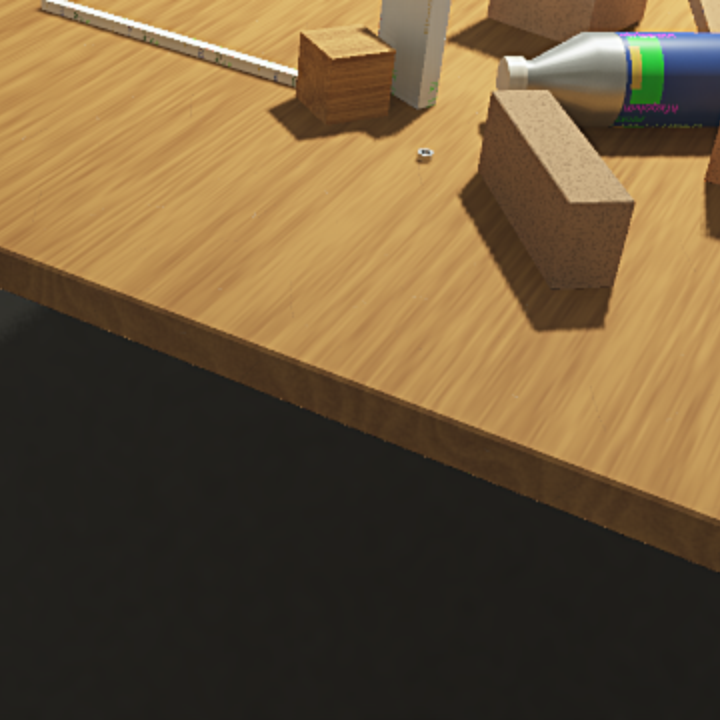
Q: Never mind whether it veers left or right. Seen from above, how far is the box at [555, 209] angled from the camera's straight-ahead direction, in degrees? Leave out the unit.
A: 17
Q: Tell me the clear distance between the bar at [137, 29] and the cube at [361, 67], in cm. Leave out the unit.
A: 1.0
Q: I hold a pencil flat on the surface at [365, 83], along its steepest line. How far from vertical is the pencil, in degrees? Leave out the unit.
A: 0
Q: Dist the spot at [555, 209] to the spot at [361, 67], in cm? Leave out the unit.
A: 21.5
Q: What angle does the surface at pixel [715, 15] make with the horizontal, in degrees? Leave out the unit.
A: 58
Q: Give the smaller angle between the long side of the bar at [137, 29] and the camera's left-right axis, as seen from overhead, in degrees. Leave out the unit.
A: 28
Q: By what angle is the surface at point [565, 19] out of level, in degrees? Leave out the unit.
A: 90
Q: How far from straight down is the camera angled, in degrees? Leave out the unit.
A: 54
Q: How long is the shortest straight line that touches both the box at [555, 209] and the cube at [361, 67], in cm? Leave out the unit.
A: 9.3
